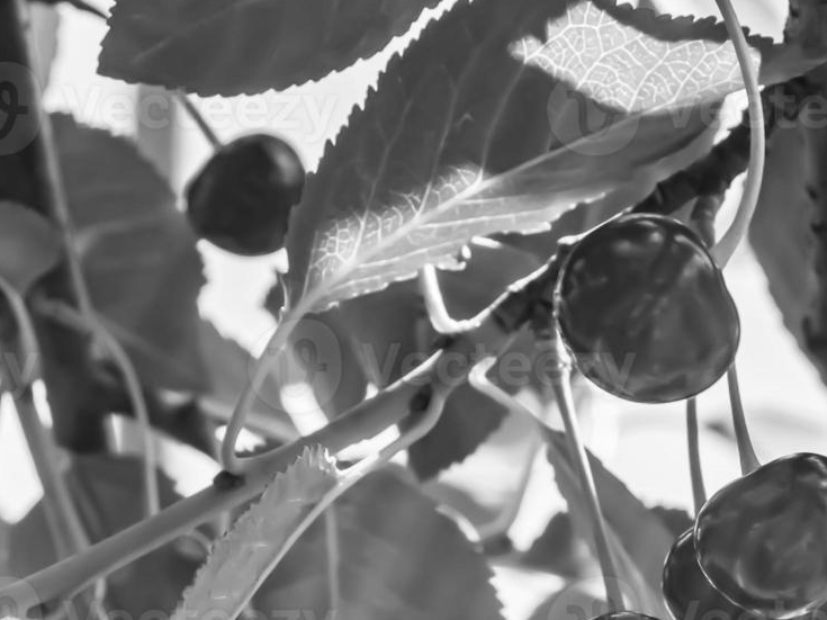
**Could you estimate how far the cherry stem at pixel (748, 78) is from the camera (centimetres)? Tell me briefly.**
It's 21.0 cm away.

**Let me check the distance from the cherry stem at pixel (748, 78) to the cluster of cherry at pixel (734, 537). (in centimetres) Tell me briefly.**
Somewhere around 4.6 cm.

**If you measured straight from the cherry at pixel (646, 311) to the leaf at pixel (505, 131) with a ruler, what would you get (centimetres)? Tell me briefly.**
Best guess: 3.2 cm.

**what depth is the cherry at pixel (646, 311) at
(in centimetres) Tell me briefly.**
The depth is 20.8 cm.

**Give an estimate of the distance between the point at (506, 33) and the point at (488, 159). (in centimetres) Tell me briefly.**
roughly 1.3 cm

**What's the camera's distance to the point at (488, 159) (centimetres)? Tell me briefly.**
Estimated at 23.0 cm.

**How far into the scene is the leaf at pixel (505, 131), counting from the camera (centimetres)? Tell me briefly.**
It's about 23.0 cm away.

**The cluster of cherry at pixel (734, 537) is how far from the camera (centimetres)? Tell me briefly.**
It's roughly 22.6 cm from the lens.

